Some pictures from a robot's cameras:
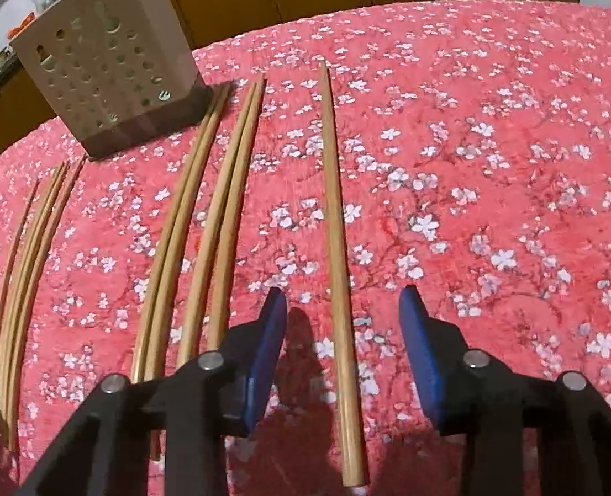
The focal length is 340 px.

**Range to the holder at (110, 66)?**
19.4 centimetres

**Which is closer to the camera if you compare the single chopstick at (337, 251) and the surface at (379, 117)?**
the single chopstick at (337, 251)

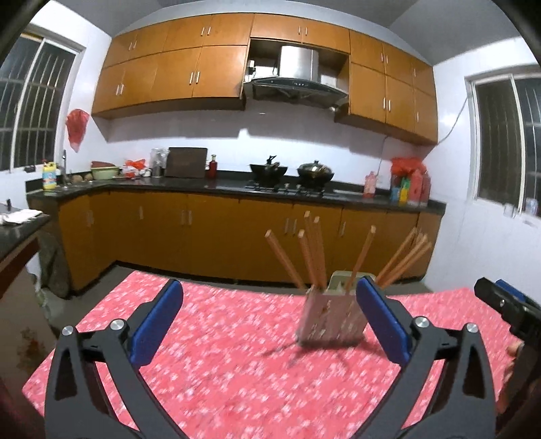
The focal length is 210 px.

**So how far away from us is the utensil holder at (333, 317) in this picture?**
32.4 centimetres

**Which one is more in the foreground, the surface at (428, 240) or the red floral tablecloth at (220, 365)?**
the red floral tablecloth at (220, 365)

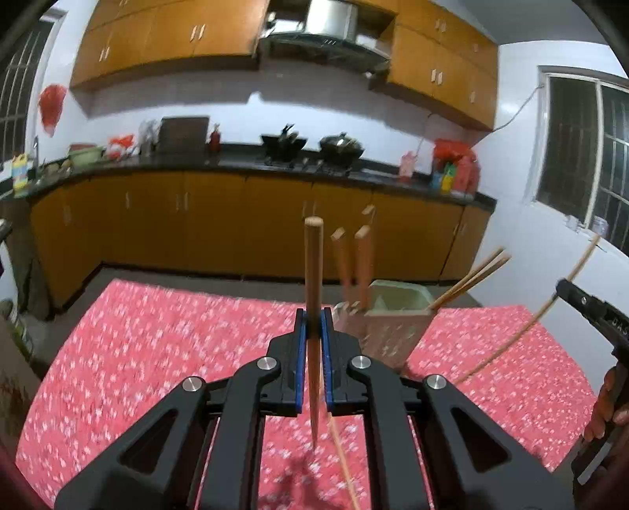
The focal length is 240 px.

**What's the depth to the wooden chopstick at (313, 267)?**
10.0 centimetres

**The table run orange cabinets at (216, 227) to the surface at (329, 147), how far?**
88.4 centimetres

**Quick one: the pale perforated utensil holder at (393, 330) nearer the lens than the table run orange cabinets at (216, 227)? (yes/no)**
yes

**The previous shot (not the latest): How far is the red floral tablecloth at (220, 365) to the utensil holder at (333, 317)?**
21.3 centimetres

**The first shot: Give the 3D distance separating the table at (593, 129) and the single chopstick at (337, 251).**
17.9 centimetres

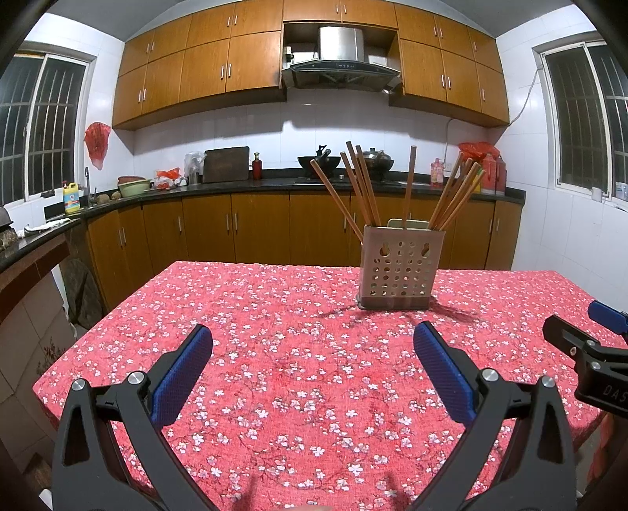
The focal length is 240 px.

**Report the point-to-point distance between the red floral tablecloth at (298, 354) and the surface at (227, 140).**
206.4 centimetres

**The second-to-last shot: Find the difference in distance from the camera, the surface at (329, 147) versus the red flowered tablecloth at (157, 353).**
120.0 centimetres

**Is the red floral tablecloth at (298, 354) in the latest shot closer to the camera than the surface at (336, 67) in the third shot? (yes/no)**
yes

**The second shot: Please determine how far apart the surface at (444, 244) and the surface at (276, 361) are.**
207.1 centimetres

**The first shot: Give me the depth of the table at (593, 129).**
14.4 centimetres

